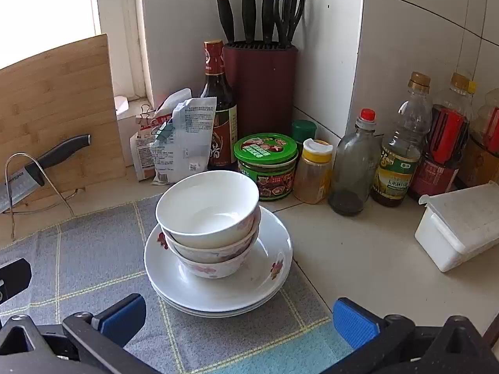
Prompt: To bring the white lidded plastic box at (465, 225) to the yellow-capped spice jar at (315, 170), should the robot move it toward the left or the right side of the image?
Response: Left

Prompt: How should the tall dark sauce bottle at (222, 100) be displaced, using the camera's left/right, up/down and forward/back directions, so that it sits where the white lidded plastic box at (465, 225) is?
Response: 0.357 m to the right, 0.206 m down, 0.115 m back

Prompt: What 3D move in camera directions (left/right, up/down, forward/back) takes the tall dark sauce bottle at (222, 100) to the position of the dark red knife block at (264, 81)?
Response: 0.071 m to the right, 0.042 m up, 0.005 m forward

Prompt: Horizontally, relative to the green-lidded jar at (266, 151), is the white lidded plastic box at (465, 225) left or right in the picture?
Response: Right

